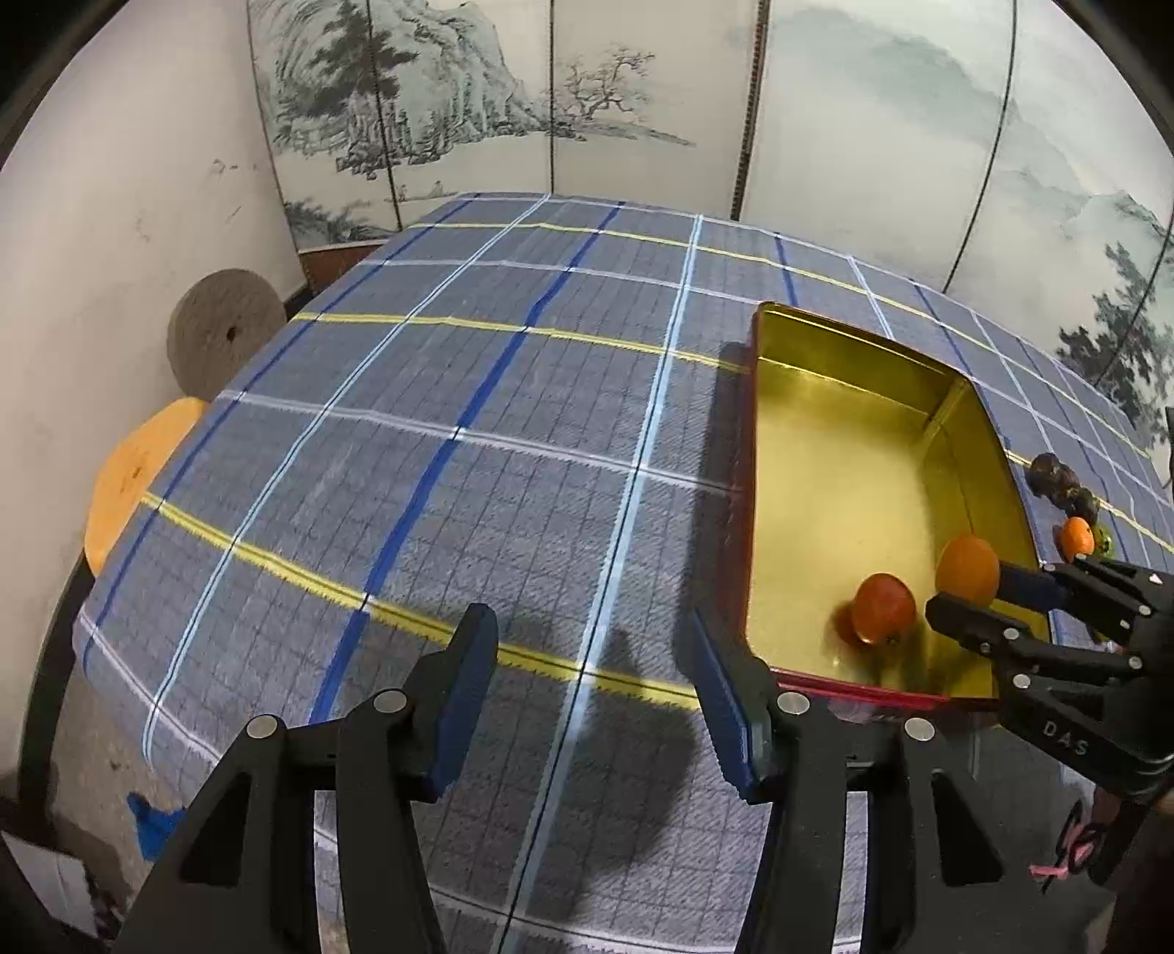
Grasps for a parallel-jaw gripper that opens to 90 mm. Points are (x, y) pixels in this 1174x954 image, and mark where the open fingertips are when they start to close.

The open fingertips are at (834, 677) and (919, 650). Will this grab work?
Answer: No

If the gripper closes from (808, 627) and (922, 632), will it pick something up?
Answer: Yes

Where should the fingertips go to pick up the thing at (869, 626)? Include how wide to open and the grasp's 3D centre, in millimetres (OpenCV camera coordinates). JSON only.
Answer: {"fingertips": [[839, 574], [897, 668]], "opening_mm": 55, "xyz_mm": [132, 58, 176]}

